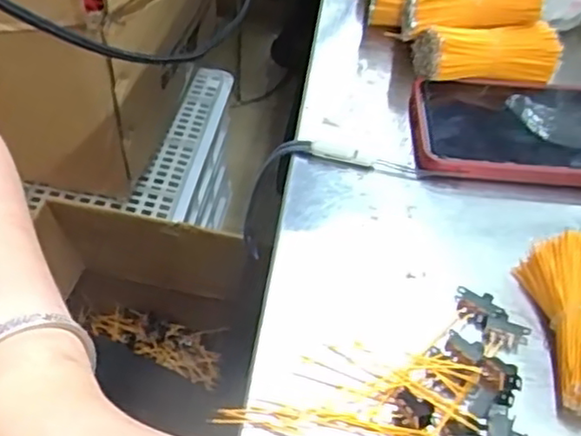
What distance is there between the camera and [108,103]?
78.5 centimetres

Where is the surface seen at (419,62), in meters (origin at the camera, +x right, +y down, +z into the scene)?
(0.083, -0.102, 0.436)

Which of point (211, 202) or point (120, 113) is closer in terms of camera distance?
point (120, 113)

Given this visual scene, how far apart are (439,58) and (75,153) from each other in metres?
0.578

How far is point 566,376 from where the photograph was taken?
0.290 meters

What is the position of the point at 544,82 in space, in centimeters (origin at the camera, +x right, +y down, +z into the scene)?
(15.9, -8.6, 43.0)

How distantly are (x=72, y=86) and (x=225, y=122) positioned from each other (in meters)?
0.454

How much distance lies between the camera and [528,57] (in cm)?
42.1

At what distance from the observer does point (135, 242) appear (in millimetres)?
830

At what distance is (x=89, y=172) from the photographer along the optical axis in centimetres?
87.4

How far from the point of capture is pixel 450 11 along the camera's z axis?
421 mm

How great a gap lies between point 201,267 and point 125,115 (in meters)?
0.217

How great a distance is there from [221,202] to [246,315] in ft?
1.547

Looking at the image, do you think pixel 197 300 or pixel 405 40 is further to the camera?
pixel 197 300

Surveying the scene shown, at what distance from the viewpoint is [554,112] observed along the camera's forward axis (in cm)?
53.7

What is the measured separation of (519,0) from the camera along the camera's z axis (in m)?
0.420

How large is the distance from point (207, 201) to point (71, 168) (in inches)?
12.58

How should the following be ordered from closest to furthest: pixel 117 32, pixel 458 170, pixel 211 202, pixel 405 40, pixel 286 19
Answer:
1. pixel 458 170
2. pixel 405 40
3. pixel 117 32
4. pixel 211 202
5. pixel 286 19

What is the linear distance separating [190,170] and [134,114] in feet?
0.614

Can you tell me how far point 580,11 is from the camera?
46.8 cm

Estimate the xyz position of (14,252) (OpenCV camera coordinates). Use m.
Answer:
(-0.118, 0.015, 0.271)

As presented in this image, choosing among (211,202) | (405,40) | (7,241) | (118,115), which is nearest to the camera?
(7,241)

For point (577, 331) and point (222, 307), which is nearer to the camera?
point (577, 331)
